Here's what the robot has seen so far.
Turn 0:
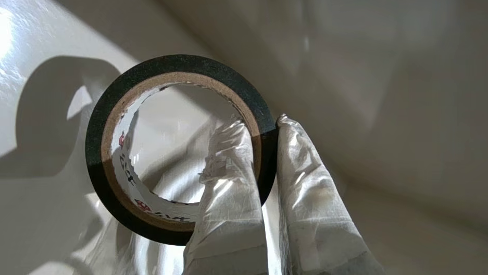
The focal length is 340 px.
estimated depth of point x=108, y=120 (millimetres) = 121
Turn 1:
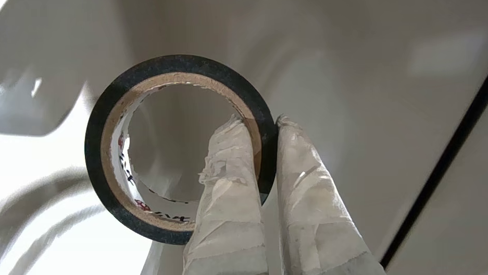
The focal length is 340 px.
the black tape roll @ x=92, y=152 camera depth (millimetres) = 124
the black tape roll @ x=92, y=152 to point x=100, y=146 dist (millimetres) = 4
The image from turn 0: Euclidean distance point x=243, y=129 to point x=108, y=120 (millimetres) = 49
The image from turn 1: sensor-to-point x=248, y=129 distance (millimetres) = 122
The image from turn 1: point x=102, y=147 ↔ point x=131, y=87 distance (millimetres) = 25
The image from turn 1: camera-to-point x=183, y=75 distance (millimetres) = 124
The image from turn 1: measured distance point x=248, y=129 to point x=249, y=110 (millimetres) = 8
